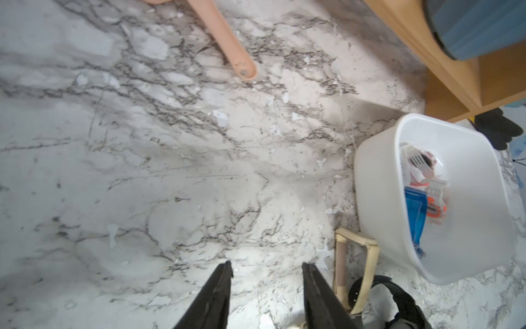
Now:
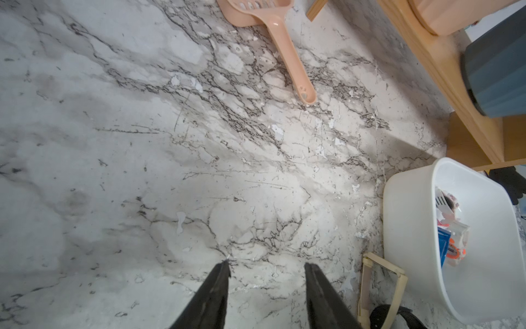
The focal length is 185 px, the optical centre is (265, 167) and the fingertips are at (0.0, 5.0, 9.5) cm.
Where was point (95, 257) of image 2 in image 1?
[11, 292]
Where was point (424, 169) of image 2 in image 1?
[389, 130]
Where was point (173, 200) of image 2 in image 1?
[100, 213]
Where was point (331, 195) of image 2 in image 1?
[293, 175]
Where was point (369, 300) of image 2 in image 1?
[345, 275]
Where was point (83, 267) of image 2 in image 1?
out of view
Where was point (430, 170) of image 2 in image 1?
[393, 131]
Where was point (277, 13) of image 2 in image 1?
out of view
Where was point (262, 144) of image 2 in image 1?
[203, 134]
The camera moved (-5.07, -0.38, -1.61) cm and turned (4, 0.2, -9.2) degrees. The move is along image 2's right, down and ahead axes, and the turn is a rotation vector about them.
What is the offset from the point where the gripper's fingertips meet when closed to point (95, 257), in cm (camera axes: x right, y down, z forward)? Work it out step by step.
In image 1: (11, 292)
Lens distortion: small
Without the rotation = (11, 292) rotated by (-4, -0.2, 9.2) degrees = (-21, 267)
Disparity in x = -21 - 95 = -116 px
Pixels from centre = -21 - 265 = -286 px
Depth = (focal length * move right - pixels from centre * move ahead) / disparity = (185 * (-5.07) - (-286) * (-1.61)) / (-116) = (-937.95 - 460.46) / (-116) = -1398.41 / (-116) = 12.1 cm
Right of the camera ~ -11.2 cm
Down from the camera ~ 5.5 cm
From the fingertips = (right, down, depth) - fingertips = (-11.2, 5.5, 12.1) - (0.0, 5.0, 9.5) = (-11.2, 0.5, 2.6) cm
Between the fingers? no
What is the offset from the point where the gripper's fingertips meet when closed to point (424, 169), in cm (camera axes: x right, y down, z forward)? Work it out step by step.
In image 1: (389, 130)
Lens distortion: small
Without the rotation = (389, 130) rotated by (-4, -0.2, 9.2) degrees = (390, 163)
Disparity in x = 390 - 424 = -34 px
Pixels from centre = 390 - 265 = 125 px
Depth = (focal length * move right - pixels from centre * move ahead) / disparity = (185 * (-5.07) - 125 * (-1.61)) / (-34) = (-937.95 - (-201.25)) / (-34) = -736.7 / (-34) = 21.7 cm
Right of the camera = (x - centre x) * depth / focal length = (424 - 265) * 21.7 / 185 = 18.7 cm
Down from the camera = (y - centre y) * depth / focal length = (169 - 167) * 21.7 / 185 = 0.2 cm
From the fingertips = (right, down, depth) - fingertips = (18.7, 0.2, 21.7) - (0.0, 5.0, 9.5) = (18.7, -4.8, 12.2) cm
Between the fingers? no
